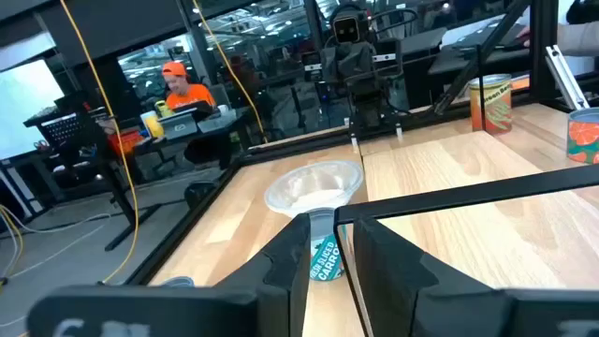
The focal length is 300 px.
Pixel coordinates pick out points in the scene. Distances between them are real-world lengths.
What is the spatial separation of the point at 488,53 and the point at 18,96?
166.46 inches

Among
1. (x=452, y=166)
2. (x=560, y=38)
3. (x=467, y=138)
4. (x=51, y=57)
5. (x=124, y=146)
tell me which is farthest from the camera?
(x=51, y=57)

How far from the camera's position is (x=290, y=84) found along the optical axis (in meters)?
3.42

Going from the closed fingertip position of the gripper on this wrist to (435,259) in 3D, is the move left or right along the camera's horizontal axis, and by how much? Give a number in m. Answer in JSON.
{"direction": "right", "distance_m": 0.021}

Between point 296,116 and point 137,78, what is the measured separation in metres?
1.82

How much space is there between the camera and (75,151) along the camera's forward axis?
205.0cm

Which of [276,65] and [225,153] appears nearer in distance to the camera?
[225,153]

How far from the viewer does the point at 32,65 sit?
3.08 m

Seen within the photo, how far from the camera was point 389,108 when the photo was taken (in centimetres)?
74.7

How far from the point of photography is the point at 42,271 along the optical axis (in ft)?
8.60

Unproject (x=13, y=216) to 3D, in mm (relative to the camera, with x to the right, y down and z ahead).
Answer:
(-3405, 530, 3535)

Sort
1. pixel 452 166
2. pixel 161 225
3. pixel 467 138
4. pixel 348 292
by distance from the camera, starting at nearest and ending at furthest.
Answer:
pixel 348 292 < pixel 452 166 < pixel 467 138 < pixel 161 225

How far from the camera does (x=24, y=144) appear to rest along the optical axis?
3267mm

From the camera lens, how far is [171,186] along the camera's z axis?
3.73 meters

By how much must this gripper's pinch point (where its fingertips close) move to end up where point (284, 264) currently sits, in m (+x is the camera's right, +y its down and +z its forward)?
(-0.014, 0.002, -0.042)

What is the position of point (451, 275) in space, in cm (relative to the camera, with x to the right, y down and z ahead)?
(3.1, 2.2, 6.3)

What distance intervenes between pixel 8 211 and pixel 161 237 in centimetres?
240.6

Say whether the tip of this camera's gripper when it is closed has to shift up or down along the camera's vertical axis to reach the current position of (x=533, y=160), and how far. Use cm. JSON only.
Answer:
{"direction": "up", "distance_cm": 3.6}

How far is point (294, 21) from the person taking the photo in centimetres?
332.1

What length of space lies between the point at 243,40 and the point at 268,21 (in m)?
0.34

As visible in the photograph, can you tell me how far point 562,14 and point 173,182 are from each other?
3.92m

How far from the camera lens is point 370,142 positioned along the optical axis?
71.8 cm

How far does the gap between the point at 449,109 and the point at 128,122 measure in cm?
362.5

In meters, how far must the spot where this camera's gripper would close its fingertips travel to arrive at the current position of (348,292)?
0.24

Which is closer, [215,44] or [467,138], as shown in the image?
[467,138]

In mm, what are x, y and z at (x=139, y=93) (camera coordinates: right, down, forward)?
(-1833, -887, 3395)

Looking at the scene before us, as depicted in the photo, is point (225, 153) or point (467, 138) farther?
point (225, 153)
